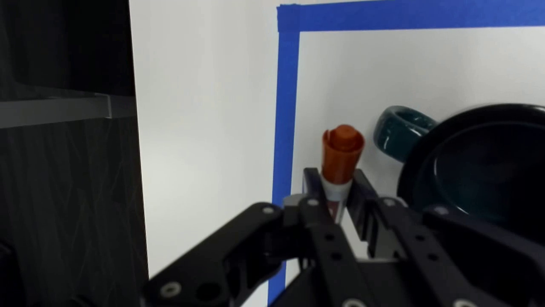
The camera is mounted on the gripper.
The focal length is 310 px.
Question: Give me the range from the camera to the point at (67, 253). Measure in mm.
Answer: 2215 mm.

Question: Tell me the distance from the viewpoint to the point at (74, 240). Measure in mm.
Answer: 2115 mm.

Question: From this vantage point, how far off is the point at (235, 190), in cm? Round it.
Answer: 38 cm.

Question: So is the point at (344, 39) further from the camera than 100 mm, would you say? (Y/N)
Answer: Y.

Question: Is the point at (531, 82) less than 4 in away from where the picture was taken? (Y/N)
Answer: N.

